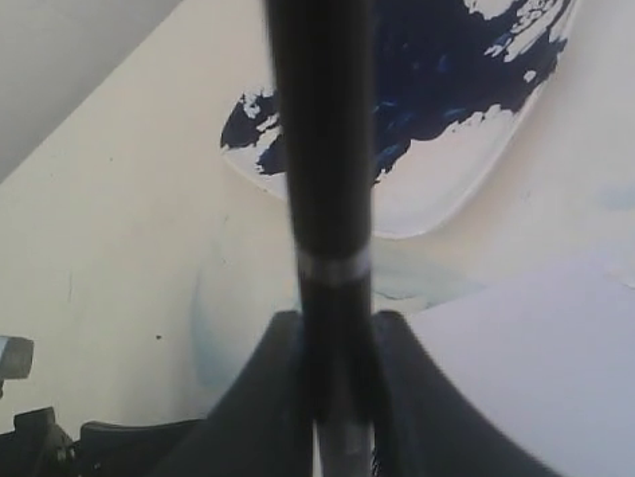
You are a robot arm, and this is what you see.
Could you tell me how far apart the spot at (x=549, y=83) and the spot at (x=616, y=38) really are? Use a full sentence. The real-world distance between the spot at (x=549, y=83) and the spot at (x=616, y=38) is approximately 36 mm.
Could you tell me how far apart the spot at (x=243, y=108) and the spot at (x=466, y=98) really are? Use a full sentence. The real-world distance between the spot at (x=243, y=108) and the spot at (x=466, y=98) is approximately 188 mm.
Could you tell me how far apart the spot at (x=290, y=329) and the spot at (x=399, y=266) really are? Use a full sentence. The real-world distance between the spot at (x=290, y=329) and the spot at (x=399, y=266) is approximately 249 mm.
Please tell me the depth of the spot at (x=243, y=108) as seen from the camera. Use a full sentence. The estimated depth of the spot at (x=243, y=108) from the camera is 480 mm.
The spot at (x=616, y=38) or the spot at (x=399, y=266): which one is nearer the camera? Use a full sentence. Between the spot at (x=616, y=38) and the spot at (x=399, y=266), the lens is nearest to the spot at (x=616, y=38).
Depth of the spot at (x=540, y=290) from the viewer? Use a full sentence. Along the camera's viewing axis, the spot at (x=540, y=290) is 292 mm out.
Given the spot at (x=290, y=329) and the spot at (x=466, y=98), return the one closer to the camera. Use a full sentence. Comparing the spot at (x=290, y=329) and the spot at (x=466, y=98), the smaller distance from the camera belongs to the spot at (x=290, y=329).
